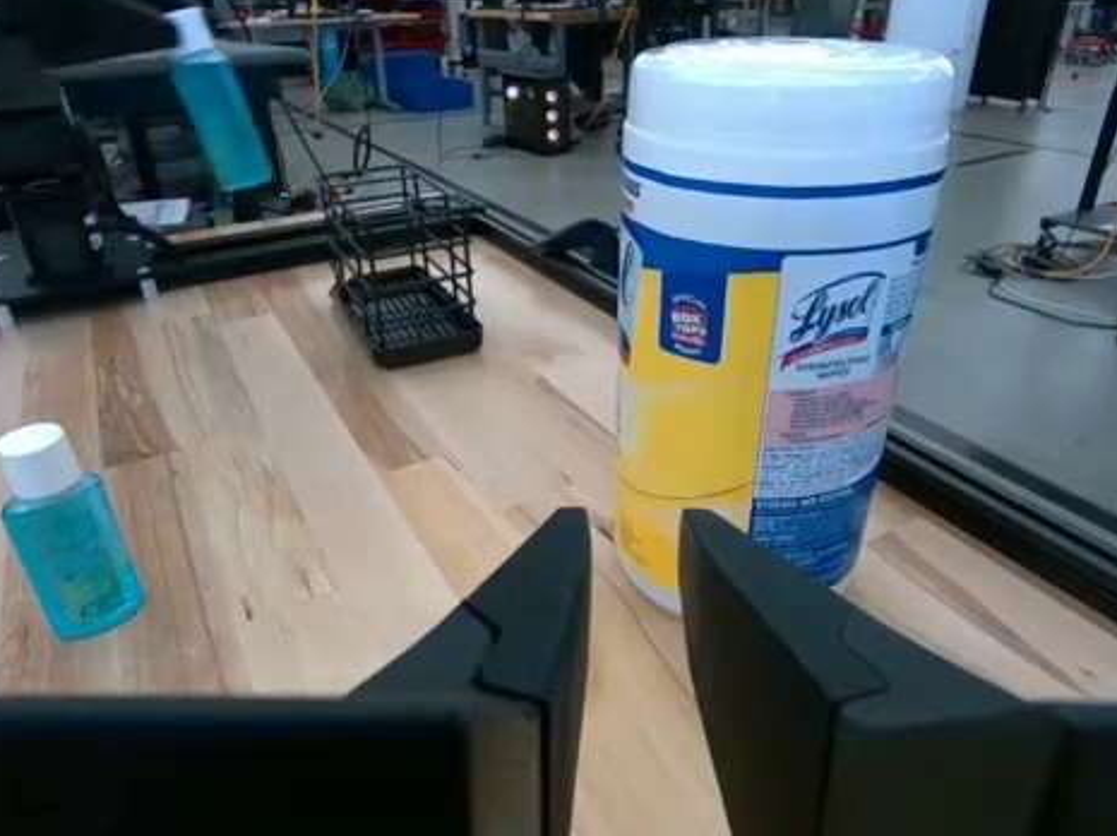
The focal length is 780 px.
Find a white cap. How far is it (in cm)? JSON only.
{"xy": [34, 450], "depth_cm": 28.1}
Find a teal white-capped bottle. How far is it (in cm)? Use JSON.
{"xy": [61, 520], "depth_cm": 29.3}
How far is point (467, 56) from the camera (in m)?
5.270
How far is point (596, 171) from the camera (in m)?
4.609
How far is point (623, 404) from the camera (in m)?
0.304
